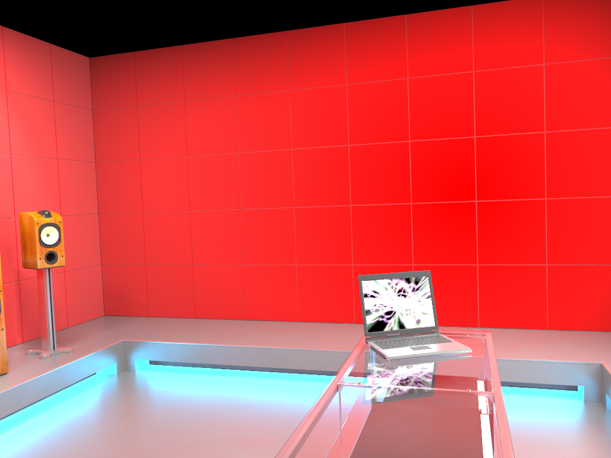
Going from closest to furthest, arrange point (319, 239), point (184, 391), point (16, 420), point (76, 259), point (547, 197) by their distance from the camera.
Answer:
point (16, 420)
point (184, 391)
point (547, 197)
point (319, 239)
point (76, 259)

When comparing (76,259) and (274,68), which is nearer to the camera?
(274,68)

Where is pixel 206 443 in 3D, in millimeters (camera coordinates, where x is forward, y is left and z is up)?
(2893, 540, -1173)

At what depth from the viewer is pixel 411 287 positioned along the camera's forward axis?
7.60 ft

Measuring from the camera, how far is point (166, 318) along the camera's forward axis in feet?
16.3

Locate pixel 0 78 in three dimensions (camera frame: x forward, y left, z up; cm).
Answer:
(409, 236, 117)

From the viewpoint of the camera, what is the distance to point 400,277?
2.31 m

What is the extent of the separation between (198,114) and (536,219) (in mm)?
2972

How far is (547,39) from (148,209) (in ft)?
12.0

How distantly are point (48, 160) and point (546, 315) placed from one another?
4260mm

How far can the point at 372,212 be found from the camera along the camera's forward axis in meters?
4.37

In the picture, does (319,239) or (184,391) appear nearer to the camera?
(184,391)

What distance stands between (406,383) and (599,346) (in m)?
2.47

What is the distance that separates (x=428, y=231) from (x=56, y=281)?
320cm

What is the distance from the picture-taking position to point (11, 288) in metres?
4.15

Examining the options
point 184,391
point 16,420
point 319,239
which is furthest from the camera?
point 319,239

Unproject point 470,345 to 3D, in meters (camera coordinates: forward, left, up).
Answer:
(2.16, -0.67, -0.48)

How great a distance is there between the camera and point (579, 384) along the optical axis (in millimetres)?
3264

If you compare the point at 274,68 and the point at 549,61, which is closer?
the point at 549,61

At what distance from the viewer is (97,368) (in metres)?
3.91

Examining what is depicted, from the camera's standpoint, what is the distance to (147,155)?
16.2 feet

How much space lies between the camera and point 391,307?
7.47ft

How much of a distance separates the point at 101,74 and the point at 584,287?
4.59 metres
